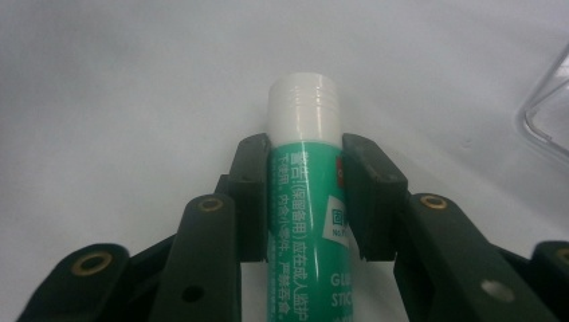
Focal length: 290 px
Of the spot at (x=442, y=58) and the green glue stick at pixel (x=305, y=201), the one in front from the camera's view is the green glue stick at pixel (x=305, y=201).
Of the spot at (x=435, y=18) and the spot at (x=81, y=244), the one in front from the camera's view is the spot at (x=81, y=244).
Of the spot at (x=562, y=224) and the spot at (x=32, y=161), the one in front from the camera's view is the spot at (x=562, y=224).
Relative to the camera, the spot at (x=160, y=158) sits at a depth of 11.7 centimeters.
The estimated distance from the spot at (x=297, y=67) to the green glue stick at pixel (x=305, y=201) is 7.2 centimeters.
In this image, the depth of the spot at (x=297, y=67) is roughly 12.9 centimeters.
